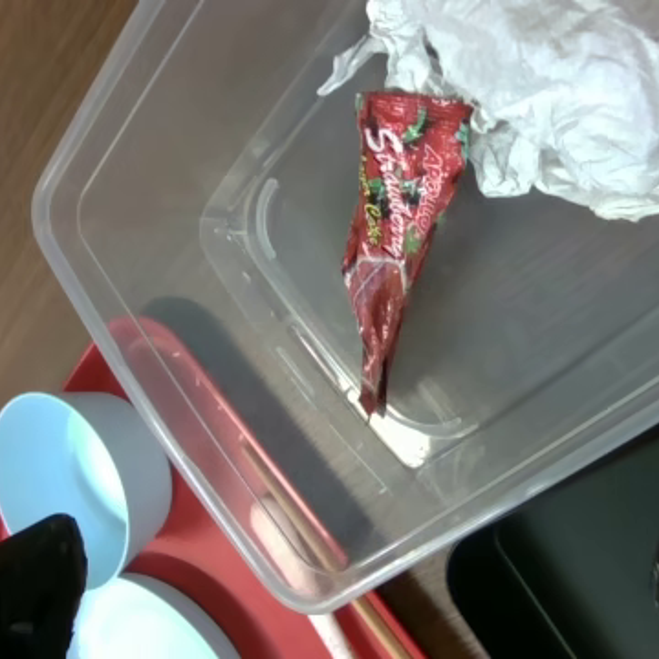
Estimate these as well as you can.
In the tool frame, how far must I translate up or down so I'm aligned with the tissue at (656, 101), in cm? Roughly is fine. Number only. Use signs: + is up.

6

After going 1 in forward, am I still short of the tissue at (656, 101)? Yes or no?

Yes.

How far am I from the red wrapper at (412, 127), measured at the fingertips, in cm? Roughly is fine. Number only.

17

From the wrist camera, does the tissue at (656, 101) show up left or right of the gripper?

right

